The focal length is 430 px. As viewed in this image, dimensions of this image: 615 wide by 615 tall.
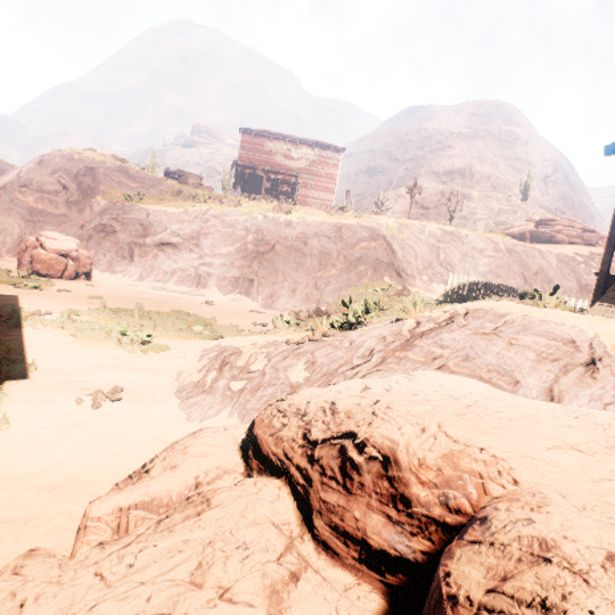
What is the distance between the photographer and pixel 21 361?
23.4ft

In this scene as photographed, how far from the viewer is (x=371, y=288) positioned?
23.0 metres

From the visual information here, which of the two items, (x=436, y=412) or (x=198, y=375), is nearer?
(x=436, y=412)

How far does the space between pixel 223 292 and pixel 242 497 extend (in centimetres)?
2091

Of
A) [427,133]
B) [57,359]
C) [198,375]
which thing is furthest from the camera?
[427,133]

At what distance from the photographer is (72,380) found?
6.84 meters

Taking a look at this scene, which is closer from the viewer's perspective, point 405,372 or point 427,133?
point 405,372

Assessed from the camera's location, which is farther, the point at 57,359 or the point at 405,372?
the point at 57,359

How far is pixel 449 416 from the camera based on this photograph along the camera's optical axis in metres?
2.63

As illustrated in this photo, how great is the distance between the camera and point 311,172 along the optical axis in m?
42.0

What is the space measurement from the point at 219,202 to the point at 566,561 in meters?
28.8

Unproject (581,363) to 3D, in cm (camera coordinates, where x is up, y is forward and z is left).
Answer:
(-50, 389, -247)

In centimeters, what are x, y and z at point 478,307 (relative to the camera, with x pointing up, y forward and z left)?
(0, 551, -219)

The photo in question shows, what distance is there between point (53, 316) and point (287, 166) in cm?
3403

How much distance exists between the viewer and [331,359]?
230 inches

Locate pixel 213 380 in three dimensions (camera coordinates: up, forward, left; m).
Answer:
(-1.15, 6.67, 1.50)

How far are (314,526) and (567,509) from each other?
4.10 ft

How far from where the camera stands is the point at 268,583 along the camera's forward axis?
5.98 feet

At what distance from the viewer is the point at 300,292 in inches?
921

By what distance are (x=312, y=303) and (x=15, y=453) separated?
61.7 feet

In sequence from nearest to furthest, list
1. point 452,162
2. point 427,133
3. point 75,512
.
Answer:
point 75,512 < point 452,162 < point 427,133

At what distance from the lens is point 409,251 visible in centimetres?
2614

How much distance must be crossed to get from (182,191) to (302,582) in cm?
3394
